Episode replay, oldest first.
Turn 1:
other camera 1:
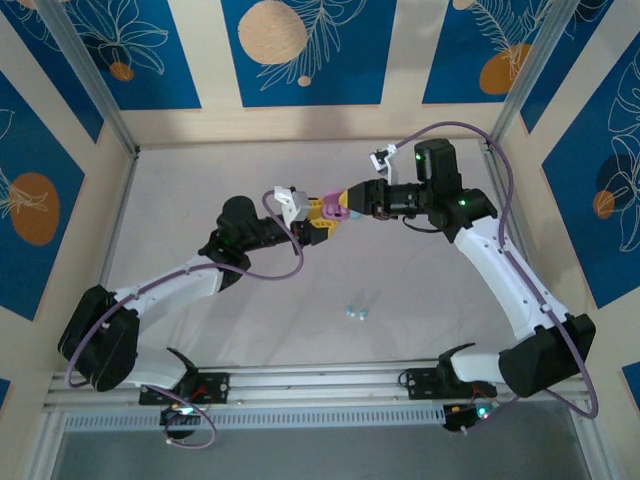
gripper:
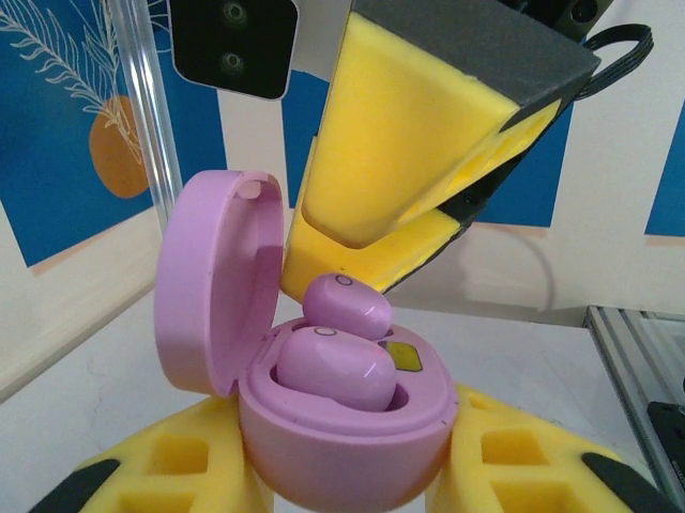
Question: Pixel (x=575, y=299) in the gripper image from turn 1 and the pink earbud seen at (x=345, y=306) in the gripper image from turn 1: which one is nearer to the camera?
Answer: the pink earbud seen at (x=345, y=306) in the gripper image from turn 1

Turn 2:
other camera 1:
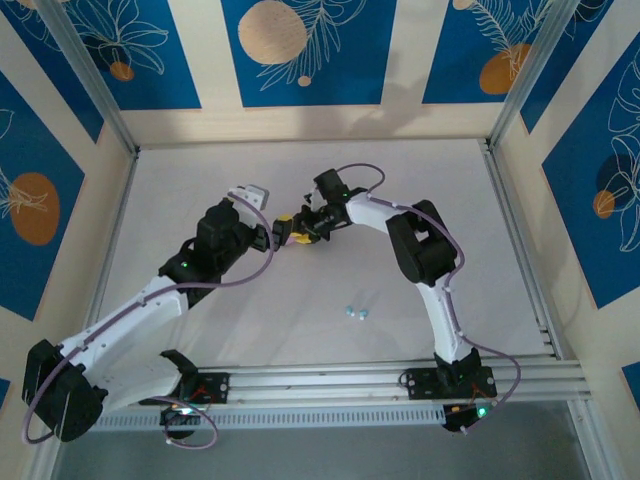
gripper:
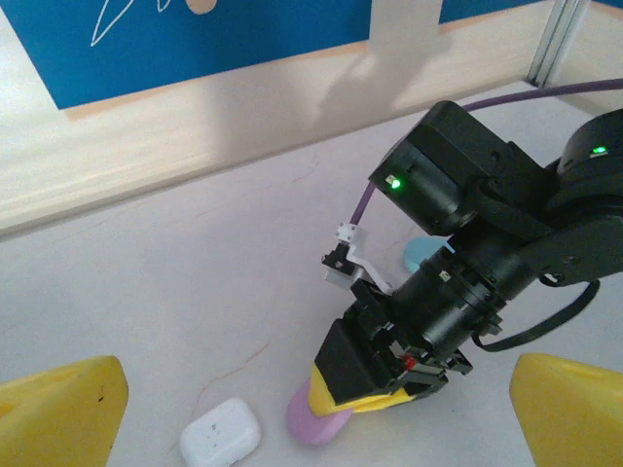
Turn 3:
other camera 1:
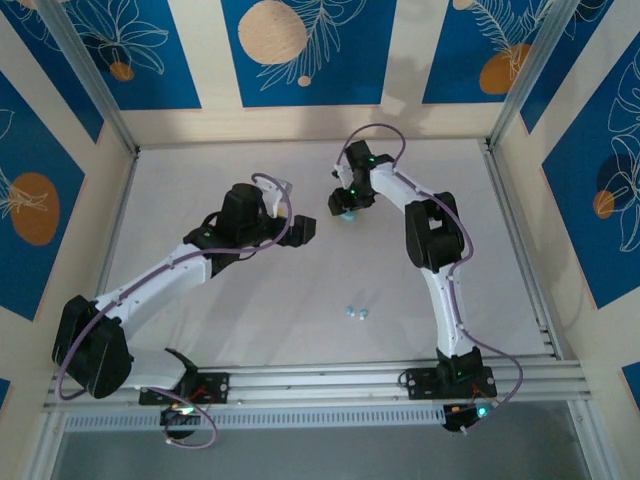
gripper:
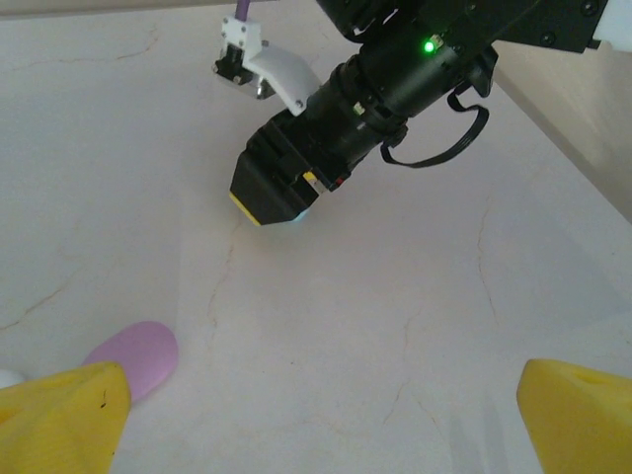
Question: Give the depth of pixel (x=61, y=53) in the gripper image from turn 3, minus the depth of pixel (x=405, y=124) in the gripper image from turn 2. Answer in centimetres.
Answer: -26 cm

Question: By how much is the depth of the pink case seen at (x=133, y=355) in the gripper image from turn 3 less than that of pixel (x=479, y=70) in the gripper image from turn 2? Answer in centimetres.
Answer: 44 cm

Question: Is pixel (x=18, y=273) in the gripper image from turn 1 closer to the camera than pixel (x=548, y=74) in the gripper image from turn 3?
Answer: yes

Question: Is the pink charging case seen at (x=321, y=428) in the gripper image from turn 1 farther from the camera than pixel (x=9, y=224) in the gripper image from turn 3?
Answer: no

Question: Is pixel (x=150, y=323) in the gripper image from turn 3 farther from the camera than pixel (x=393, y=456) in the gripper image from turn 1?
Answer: yes

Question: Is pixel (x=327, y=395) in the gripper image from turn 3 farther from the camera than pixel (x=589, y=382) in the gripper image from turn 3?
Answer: yes

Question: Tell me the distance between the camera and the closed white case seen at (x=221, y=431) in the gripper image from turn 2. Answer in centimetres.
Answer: about 29 cm

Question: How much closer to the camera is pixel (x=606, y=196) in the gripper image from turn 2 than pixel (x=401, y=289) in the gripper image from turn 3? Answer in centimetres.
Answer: 18 cm

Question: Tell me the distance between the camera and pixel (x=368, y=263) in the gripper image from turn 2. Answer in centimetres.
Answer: about 30 cm

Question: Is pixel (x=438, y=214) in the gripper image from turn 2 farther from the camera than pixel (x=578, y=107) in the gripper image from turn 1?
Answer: no

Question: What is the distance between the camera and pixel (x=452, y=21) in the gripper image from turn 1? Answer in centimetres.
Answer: about 8 cm

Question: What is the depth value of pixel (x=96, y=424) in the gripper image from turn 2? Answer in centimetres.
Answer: about 8 cm

